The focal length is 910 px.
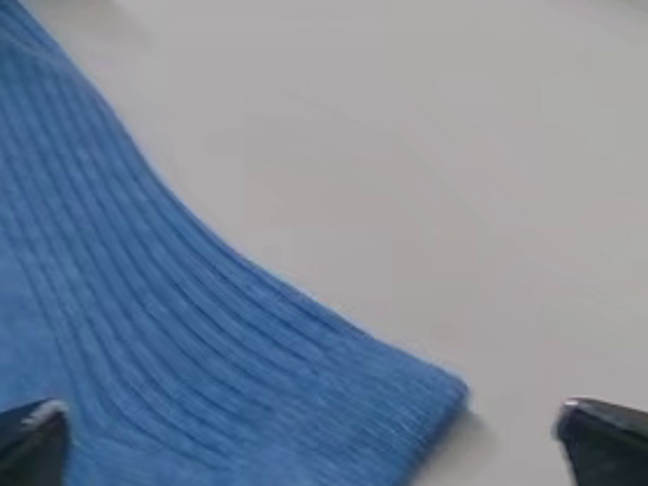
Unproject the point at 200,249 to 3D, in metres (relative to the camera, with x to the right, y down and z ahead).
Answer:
(-0.022, 0.002, 0.160)

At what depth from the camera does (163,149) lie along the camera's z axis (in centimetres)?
18.5

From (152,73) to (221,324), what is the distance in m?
0.08

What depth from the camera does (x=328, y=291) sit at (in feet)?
0.51

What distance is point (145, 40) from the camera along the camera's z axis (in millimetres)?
216

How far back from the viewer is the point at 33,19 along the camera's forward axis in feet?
0.71

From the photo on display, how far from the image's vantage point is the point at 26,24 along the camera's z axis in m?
0.22

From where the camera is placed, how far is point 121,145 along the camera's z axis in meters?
0.18

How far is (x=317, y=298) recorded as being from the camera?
0.15 metres

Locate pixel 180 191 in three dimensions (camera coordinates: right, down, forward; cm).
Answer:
(-2.8, -1.0, 17.6)

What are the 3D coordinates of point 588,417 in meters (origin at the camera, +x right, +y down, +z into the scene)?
(0.030, 0.020, 0.105)

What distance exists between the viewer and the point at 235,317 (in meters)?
0.15

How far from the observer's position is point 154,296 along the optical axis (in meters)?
0.15
